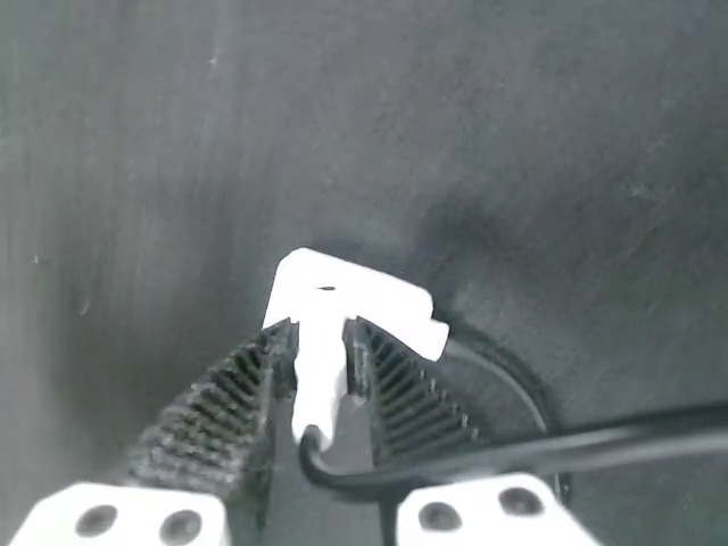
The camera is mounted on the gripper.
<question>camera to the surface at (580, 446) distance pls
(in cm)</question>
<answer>The surface at (580, 446) sits about 8.3 cm away.</answer>
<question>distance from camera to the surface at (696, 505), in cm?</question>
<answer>Close to 16.9 cm.</answer>
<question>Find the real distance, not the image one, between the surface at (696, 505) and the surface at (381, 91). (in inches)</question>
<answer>Roughly 6.6 in.</answer>
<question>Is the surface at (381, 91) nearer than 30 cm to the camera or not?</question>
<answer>Yes</answer>
